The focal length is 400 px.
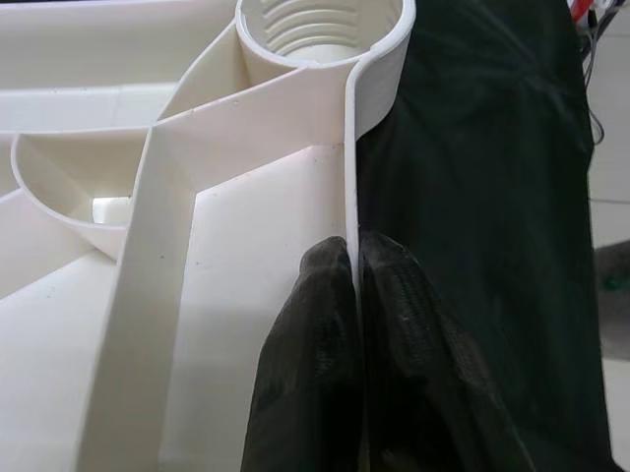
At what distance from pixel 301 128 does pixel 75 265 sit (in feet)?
0.32

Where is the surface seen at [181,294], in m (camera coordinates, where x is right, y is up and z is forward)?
(-0.045, -0.020, 0.133)

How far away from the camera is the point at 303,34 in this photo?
6.73 inches

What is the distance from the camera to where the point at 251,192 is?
145 millimetres

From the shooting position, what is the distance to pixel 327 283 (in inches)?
2.77

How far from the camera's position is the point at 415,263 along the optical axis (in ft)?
0.25

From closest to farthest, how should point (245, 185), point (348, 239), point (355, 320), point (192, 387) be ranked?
point (355, 320) → point (348, 239) → point (192, 387) → point (245, 185)

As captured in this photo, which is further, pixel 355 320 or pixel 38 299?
pixel 38 299

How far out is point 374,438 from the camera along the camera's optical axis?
0.07m

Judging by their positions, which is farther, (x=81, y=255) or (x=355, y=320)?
(x=81, y=255)

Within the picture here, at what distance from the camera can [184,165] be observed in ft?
0.48

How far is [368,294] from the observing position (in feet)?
0.24

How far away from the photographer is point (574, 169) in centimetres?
15.5

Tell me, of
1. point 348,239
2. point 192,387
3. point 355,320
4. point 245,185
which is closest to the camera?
point 355,320

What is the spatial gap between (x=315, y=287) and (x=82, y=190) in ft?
0.42

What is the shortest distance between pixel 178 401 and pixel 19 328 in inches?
2.80

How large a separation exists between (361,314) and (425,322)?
0.60 inches

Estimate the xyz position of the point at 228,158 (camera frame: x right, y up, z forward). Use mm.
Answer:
(-32, 28, 147)

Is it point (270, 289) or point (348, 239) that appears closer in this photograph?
point (348, 239)

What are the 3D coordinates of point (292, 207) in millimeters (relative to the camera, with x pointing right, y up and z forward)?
(-8, 9, 140)

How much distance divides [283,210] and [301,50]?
0.08 meters

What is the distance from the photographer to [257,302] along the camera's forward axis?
129 millimetres
